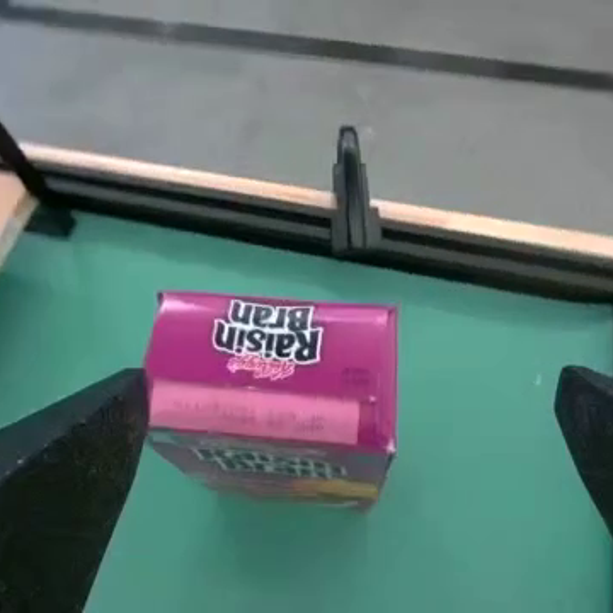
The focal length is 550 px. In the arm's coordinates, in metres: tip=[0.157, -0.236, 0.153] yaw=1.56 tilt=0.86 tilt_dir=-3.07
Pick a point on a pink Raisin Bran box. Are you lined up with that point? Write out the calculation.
Pink Raisin Bran box: pixel (271, 395)
Going straight down, the gripper lands at: (370, 445)
Offset right in the image ≈ -0.024 m
Offset up in the image ≈ 0.012 m
Image right, in the arm's axes = (cos(yaw), sin(yaw)) = (cos(1.56), sin(1.56)) = (0.011, 1.000)
Image up, in the arm's axes = (-sin(yaw), cos(yaw)) = (-1.000, 0.011)
Move = offset right × image right + offset up × image up = -0.024 × (0.011, 1.000) + 0.012 × (-1.000, 0.011) = (-0.012, -0.024) m
Target = tip + move = (0.157, -0.236) + (-0.012, -0.024) = (0.145, -0.260) m
Length of the move = √((-0.012)² + (-0.024)²) = 0.027 m
Lined up (within 0.02 m)? 0.027 ≥ 0.02, so no
